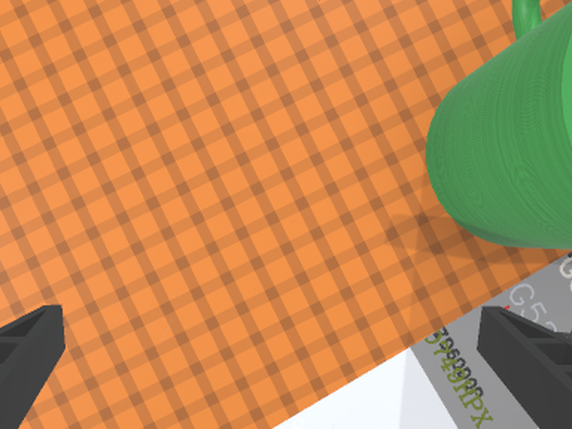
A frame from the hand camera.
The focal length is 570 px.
**Judging by depth only, is the point at (301,85) nearer to the viewer than the point at (469,137)?
A. Yes
B. No**
B

**The point at (511,239) is how far from the point at (469,137)?
A. 113 millimeters
B. 73 millimeters
C. 47 millimeters
D. 176 millimeters**
C

**At what distance from the camera does the point at (70,203) appear?
A. 237 millimeters
B. 401 millimeters
C. 139 millimeters**
A

**How far away does the point at (511,239) sit from the point where this was shot?
A. 345 millimeters
B. 222 millimeters**
B

**From this vantage point, how far off is the point at (335,365)?
A. 402 millimeters
B. 146 millimeters
C. 242 millimeters**
C

